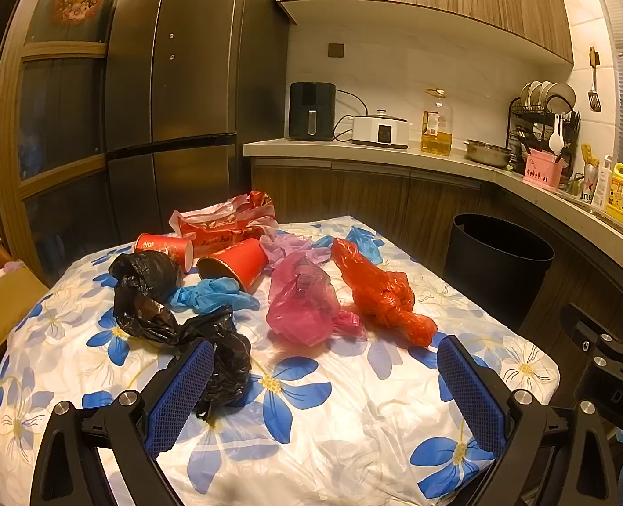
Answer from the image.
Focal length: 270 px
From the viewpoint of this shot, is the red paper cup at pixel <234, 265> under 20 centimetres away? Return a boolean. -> false
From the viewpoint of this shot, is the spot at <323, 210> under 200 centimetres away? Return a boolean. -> true
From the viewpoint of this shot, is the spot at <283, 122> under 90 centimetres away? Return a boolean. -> false
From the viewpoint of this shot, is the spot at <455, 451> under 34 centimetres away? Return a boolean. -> true
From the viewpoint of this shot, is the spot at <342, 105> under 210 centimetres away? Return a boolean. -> true
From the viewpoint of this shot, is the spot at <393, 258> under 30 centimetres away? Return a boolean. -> false
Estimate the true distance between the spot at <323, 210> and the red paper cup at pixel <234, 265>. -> 76.3 centimetres
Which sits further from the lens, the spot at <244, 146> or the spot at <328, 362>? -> the spot at <244, 146>
